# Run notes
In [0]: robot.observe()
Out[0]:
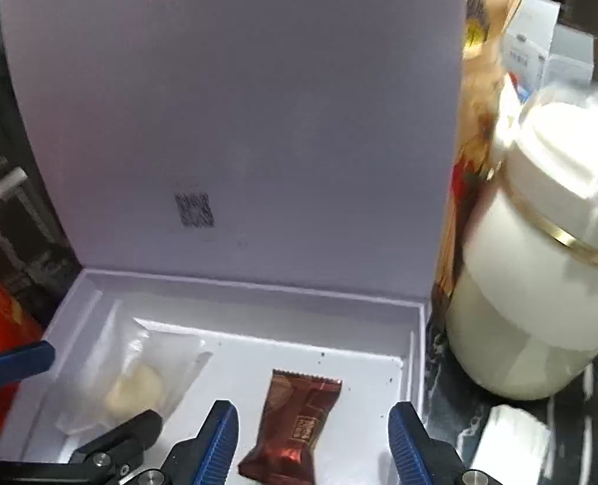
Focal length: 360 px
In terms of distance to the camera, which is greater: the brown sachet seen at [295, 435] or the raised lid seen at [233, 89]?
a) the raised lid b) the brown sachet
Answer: b)
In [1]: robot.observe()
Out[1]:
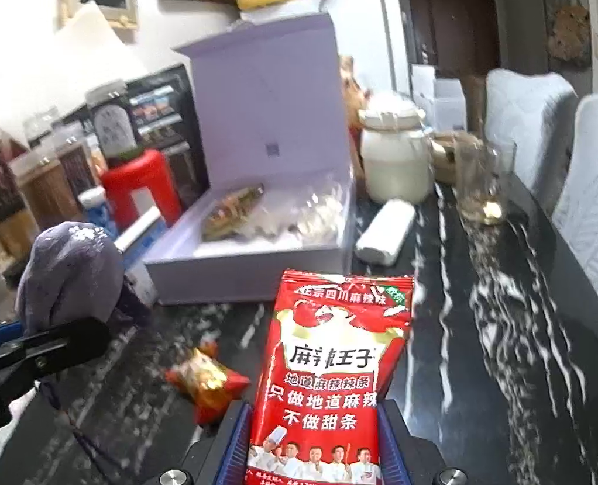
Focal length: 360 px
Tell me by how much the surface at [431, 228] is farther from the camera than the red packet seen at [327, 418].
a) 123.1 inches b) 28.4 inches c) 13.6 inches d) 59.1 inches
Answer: c)
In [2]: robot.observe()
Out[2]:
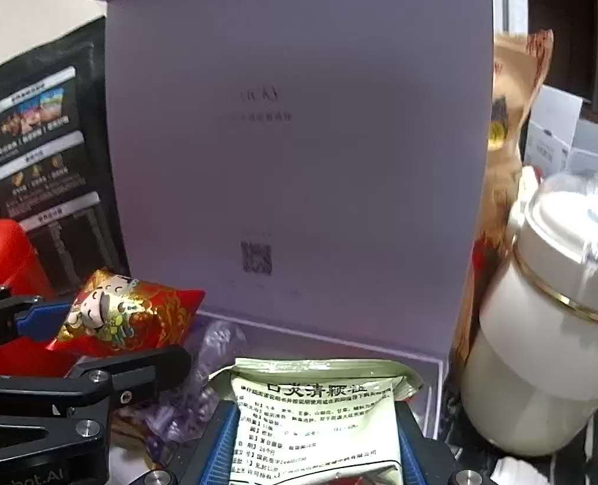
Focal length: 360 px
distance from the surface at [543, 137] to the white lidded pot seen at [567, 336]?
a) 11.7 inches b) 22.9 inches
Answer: b)
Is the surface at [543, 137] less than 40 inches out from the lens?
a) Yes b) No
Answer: a)
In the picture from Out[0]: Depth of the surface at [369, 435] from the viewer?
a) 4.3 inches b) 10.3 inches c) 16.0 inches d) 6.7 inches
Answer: d)
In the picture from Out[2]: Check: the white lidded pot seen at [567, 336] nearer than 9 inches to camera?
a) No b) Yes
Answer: b)
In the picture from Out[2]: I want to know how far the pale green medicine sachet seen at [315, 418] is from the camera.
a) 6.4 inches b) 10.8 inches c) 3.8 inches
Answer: c)
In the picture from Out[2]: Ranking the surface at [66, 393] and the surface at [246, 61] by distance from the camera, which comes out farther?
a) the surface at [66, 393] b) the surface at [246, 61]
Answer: b)
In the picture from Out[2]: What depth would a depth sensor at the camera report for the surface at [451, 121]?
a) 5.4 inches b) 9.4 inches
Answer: a)
